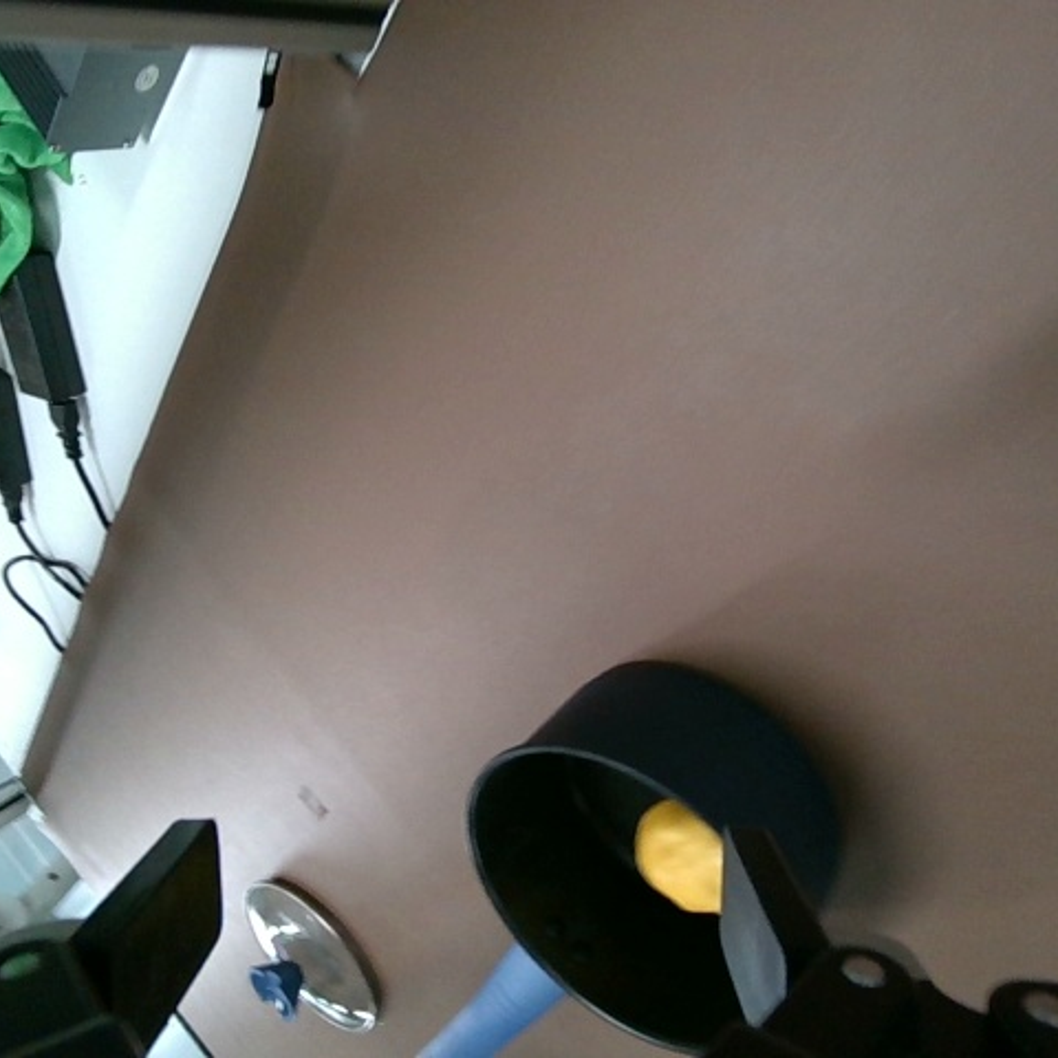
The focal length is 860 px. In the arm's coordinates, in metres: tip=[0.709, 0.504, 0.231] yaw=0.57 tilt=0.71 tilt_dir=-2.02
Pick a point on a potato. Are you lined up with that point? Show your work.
Potato: at (679, 856)
Going straight down, the gripper lands at: (845, 468)
Offset right in the image ≈ -0.039 m
Offset up in the image ≈ -0.203 m
Image right, in the arm's axes = (cos(yaw), sin(yaw)) = (cos(0.57), sin(0.57)) = (0.842, 0.540)
Image up, in the arm's axes = (-sin(yaw), cos(yaw)) = (-0.540, 0.842)
Move = offset right × image right + offset up × image up = -0.039 × (0.842, 0.540) + (-0.203) × (-0.540, 0.842) = (0.077, -0.192) m
Goal = tip + move = (0.709, 0.504) + (0.077, -0.192) = (0.786, 0.312) m
Length of the move = √(0.077² + (-0.192)²) = 0.207 m
Lined up (within 0.02 m)? 0.207 ≥ 0.02, so no
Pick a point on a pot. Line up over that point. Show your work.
Pot: at (574, 882)
Going straight down, the gripper lands at: (845, 468)
Offset right in the image ≈ -0.096 m
Offset up in the image ≈ -0.254 m
Image right, in the arm's axes = (cos(yaw), sin(yaw)) = (cos(0.57), sin(0.57)) = (0.842, 0.540)
Image up, in the arm's axes = (-sin(yaw), cos(yaw)) = (-0.540, 0.842)
Move = offset right × image right + offset up × image up = -0.096 × (0.842, 0.540) + (-0.254) × (-0.540, 0.842) = (0.056, -0.266) m
Goal = tip + move = (0.709, 0.504) + (0.056, -0.266) = (0.765, 0.238) m
Length of the move = √(0.056² + (-0.266)²) = 0.272 m
Lined up to begin with (within 0.02 m)? 0.272 ≥ 0.02, so no
